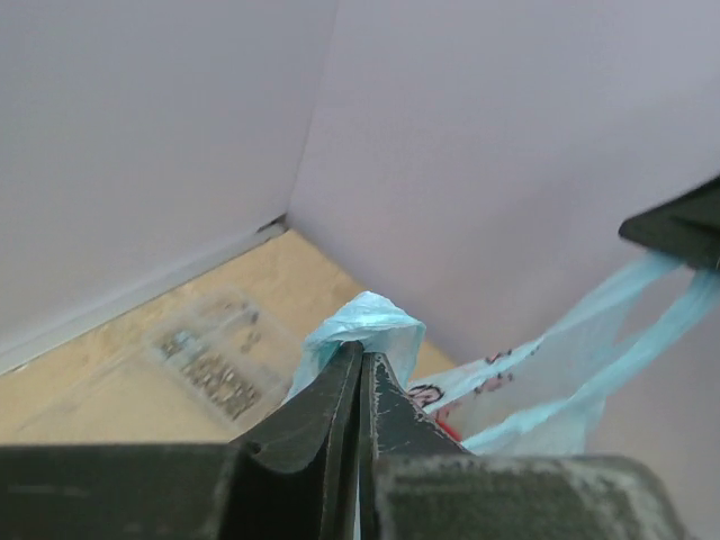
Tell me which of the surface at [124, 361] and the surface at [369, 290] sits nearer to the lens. The surface at [124, 361], I think.
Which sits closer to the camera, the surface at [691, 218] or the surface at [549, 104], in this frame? The closer one is the surface at [691, 218].
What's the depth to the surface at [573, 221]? Roughly 0.537 m.
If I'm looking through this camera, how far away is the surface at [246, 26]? I'd say 0.520 m.
